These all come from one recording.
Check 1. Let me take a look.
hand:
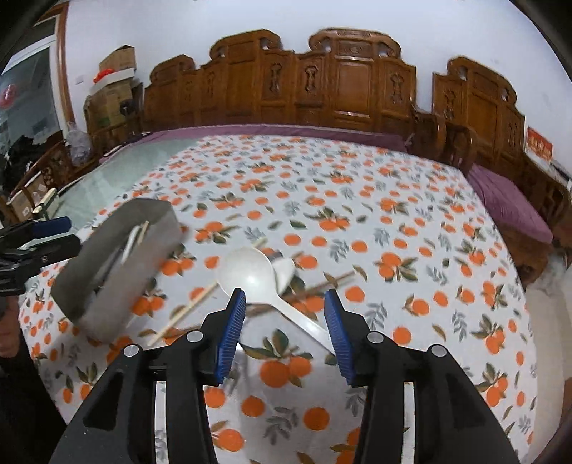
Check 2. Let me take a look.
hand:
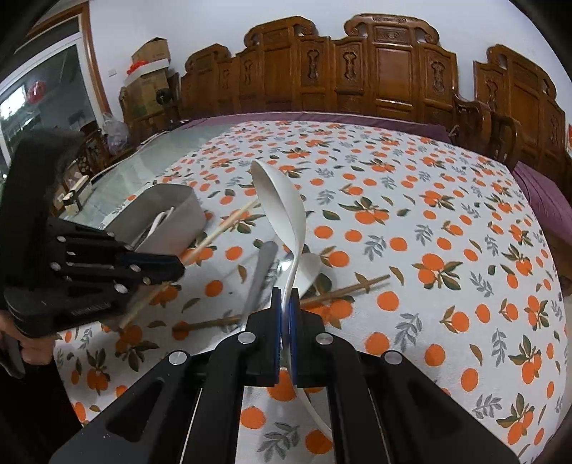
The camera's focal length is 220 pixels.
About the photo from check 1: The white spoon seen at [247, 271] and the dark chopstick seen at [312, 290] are 7.1 centimetres apart.
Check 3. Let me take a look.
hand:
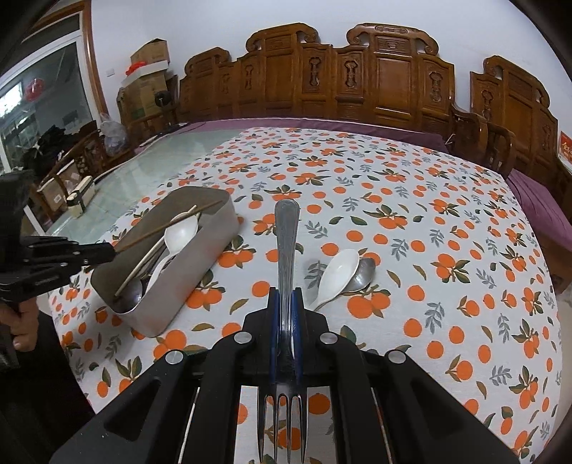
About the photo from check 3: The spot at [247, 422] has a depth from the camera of 13.5 centimetres.
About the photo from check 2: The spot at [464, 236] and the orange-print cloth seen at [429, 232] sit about 5.5 centimetres from each other.
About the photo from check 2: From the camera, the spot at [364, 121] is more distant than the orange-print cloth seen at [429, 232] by 67.1 centimetres.
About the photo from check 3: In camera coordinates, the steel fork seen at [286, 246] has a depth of 15.1 centimetres.
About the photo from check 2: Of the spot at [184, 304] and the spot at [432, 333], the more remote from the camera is the spot at [184, 304].
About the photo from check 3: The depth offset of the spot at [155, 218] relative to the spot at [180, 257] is 8.1 centimetres.
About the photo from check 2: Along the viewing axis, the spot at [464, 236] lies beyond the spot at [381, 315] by 4.1 centimetres.
